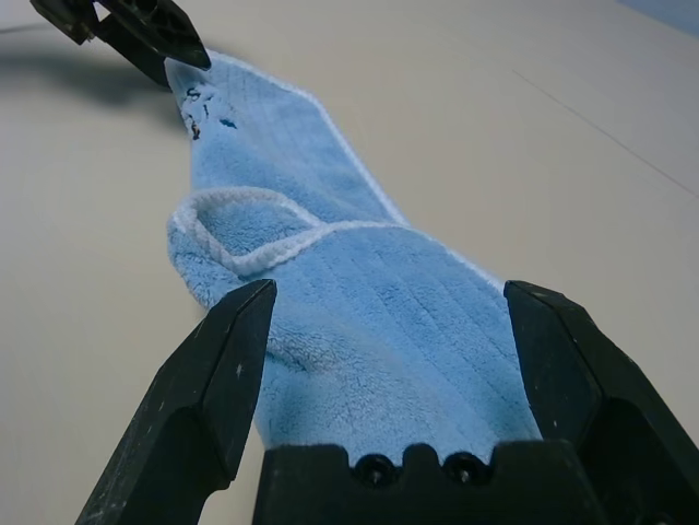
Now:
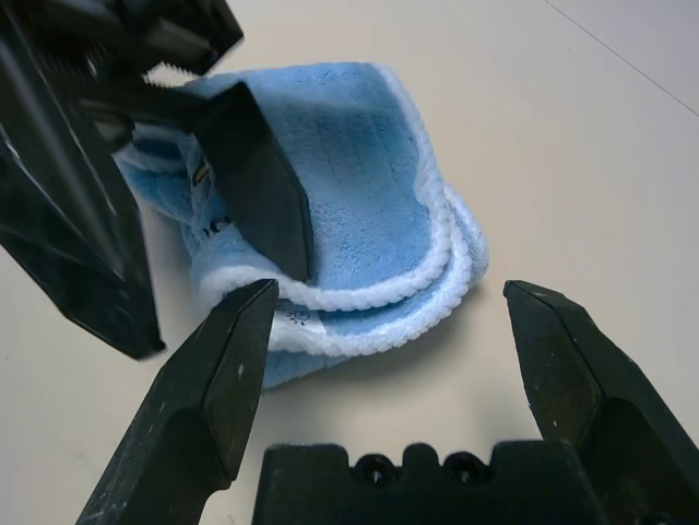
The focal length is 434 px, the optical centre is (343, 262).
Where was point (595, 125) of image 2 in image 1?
[593, 212]
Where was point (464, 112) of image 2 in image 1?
[466, 201]
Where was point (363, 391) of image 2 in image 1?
hidden
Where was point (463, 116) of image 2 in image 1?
[465, 205]
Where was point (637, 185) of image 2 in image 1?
[641, 271]
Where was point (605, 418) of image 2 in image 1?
on the gripper
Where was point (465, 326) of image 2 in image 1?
hidden
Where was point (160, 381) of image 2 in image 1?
on the gripper
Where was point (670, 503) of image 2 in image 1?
on the gripper
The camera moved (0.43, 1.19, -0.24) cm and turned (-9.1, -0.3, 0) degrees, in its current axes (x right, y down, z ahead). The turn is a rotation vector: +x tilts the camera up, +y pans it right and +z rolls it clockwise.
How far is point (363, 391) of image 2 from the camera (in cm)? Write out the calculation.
Match in image 1: hidden, so can't triangulate
Estimated depth ≈ 16.8 cm
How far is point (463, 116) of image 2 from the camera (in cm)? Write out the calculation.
Match in image 1: (465, 205)
Lens distortion: small
With the camera's turn undone = (465, 205) rotated by (9.1, 0.3, 0) degrees = (472, 133)
Parallax in y = 133 − 116 = 17 px
Pixels from centre = 133 − 262 = -129 px
Depth = (focal length × move down − pixels from centre × move ahead) / parallax = (434 × 1.19 − (-129) × (-0.24)) / 17 = (516.46 − 30.96) / 17 = 485.5 / 17 = 28.6 cm
